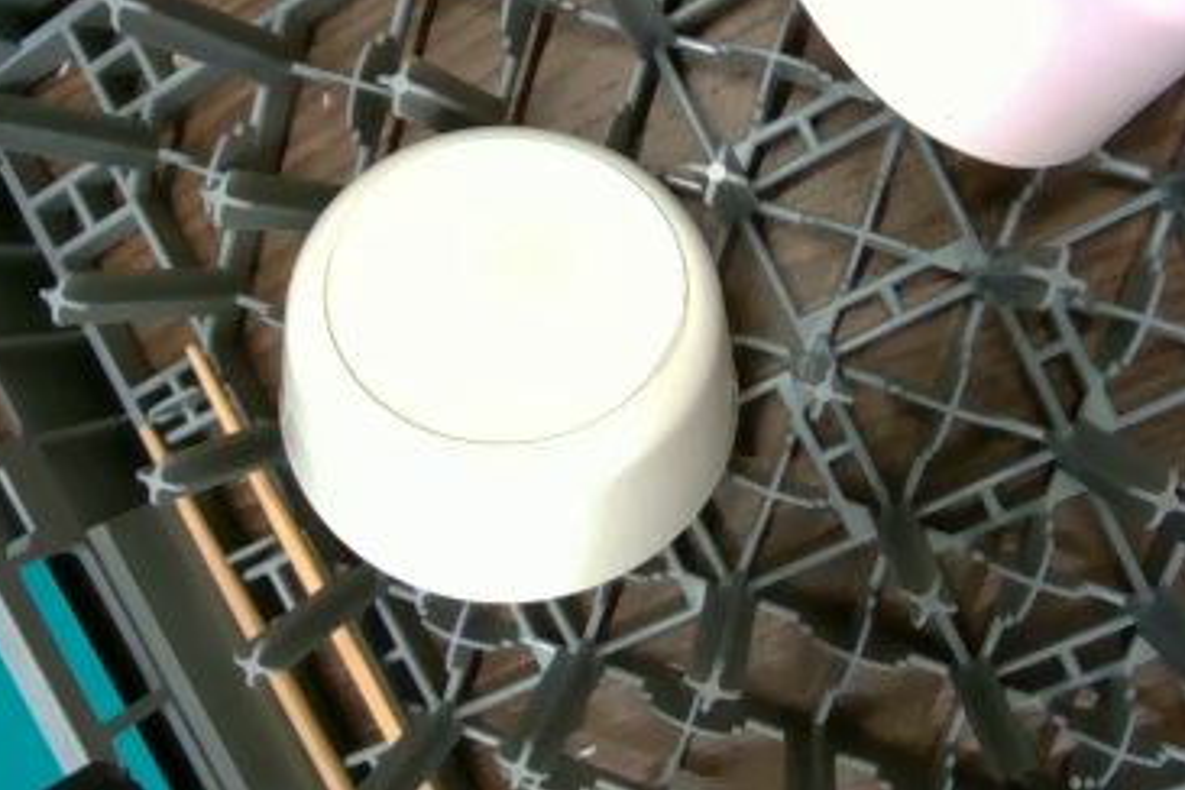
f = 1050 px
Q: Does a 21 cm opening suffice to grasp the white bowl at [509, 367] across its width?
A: yes
